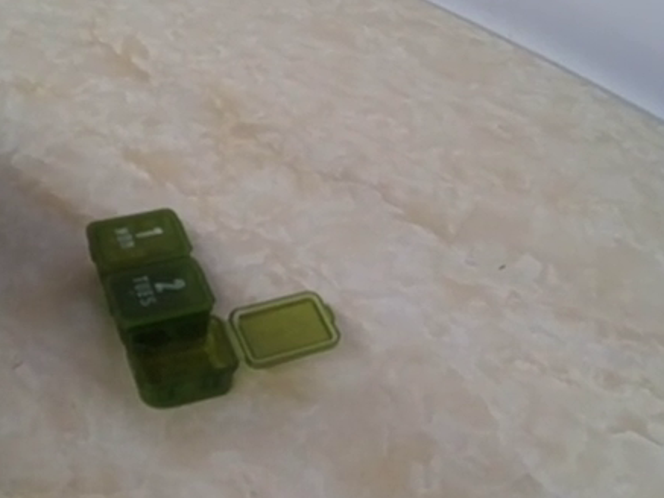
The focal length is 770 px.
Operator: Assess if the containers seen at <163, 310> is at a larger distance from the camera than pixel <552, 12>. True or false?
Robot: False
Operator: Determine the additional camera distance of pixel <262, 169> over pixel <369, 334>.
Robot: 6.0 cm, approximately.
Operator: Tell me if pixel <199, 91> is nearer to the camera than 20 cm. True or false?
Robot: False
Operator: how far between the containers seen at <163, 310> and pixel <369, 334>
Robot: Approximately 9.5 cm.
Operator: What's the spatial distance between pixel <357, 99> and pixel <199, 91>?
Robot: I get 9.4 cm.
